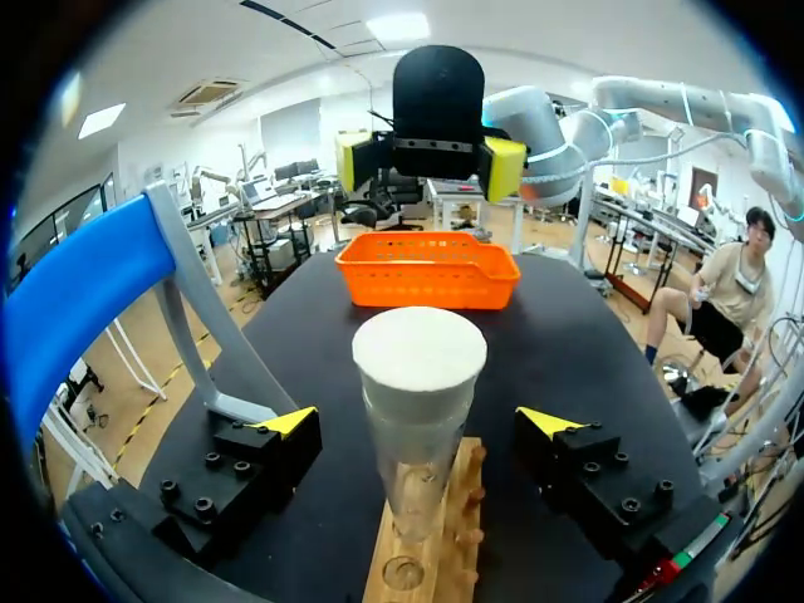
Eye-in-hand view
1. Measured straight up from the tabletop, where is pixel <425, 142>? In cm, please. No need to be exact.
26 centimetres
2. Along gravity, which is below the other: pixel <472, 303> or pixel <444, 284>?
pixel <472, 303>
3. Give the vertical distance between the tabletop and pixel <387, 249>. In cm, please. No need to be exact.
6 centimetres
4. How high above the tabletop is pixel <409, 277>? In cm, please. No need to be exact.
6 centimetres
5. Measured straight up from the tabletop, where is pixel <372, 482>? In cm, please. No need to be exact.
0 centimetres
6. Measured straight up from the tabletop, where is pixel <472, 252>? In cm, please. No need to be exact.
6 centimetres
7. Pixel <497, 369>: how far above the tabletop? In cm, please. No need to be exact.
0 centimetres
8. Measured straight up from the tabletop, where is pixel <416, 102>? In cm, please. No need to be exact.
29 centimetres
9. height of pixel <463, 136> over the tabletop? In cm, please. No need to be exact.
26 centimetres
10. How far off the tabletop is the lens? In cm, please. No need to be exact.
25 centimetres
